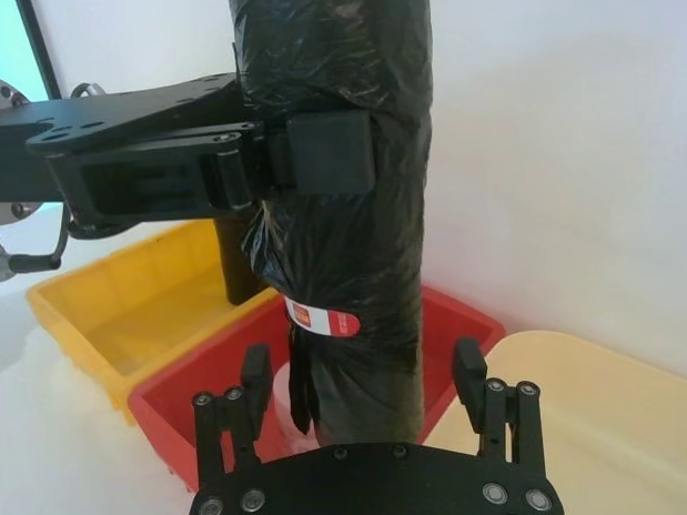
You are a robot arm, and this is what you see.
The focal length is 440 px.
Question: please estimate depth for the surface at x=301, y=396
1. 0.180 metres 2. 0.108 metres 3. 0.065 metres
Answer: 1

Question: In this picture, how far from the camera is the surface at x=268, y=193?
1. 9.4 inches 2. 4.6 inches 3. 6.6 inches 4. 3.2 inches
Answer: 2

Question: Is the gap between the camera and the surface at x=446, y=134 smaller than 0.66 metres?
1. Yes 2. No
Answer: 1

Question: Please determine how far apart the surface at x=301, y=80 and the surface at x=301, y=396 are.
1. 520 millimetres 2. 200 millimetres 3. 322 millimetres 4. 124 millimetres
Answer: 4

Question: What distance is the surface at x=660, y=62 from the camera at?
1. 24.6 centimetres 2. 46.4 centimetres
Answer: 1

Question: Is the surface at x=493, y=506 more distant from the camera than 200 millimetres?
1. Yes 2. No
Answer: 2

